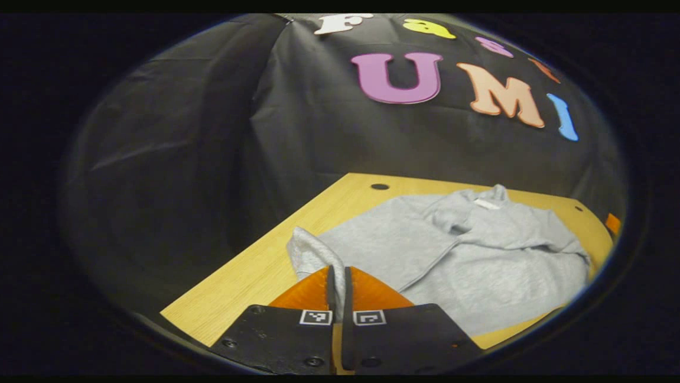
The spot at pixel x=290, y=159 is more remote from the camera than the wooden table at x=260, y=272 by 46.7 cm.
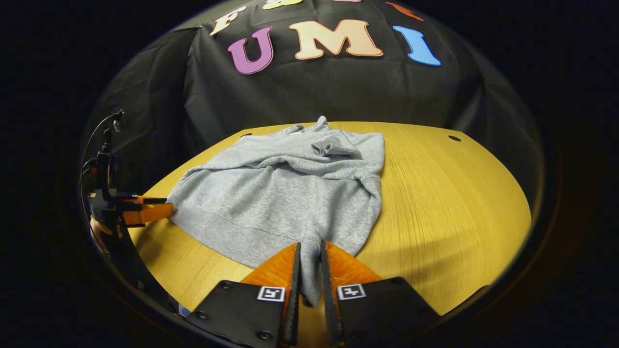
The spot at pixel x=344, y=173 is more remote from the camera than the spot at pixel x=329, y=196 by 4.8 cm.
